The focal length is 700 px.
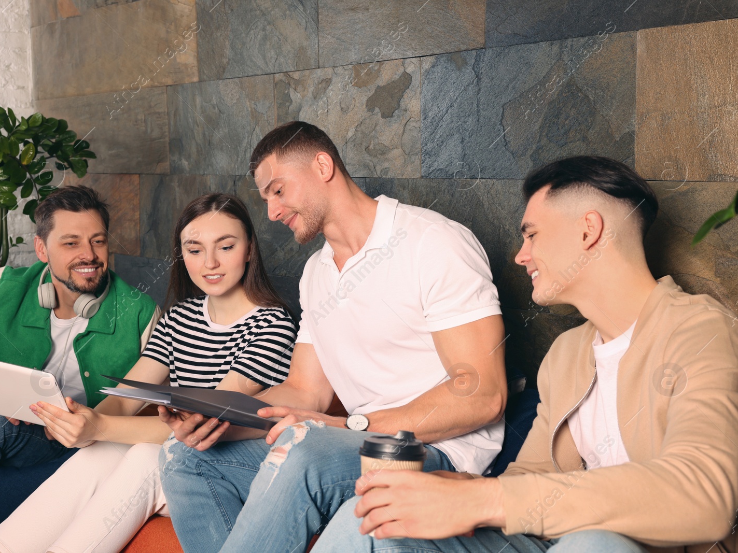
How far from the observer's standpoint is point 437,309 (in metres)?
1.59

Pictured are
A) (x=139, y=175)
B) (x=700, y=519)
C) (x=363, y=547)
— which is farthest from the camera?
(x=139, y=175)

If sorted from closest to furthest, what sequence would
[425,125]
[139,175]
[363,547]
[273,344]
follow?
[363,547]
[273,344]
[425,125]
[139,175]

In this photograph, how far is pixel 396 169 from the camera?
2441 millimetres

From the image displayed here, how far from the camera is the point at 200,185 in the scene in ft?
10.3

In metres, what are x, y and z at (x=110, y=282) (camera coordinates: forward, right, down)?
(2.28, -0.84, 0.02)

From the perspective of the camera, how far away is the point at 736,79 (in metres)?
1.64

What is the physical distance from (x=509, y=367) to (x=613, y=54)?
88cm

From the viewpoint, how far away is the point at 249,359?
189 cm

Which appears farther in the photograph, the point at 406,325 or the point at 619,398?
the point at 406,325

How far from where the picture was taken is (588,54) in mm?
1922

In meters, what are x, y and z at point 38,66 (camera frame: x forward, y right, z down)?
(3.96, -1.88, -1.19)

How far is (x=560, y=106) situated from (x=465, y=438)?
99cm

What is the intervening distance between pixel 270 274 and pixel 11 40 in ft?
7.46

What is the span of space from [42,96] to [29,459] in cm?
266

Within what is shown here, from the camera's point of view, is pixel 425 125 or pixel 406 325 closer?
pixel 406 325

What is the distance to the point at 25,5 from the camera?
3.94 meters

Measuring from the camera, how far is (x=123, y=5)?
3.42 metres

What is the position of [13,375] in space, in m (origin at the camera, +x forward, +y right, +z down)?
(1.68, -0.86, 0.24)

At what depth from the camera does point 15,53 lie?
12.9ft

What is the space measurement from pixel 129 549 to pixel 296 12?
78.5 inches

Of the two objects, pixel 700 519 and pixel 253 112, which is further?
pixel 253 112

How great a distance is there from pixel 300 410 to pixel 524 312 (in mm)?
870
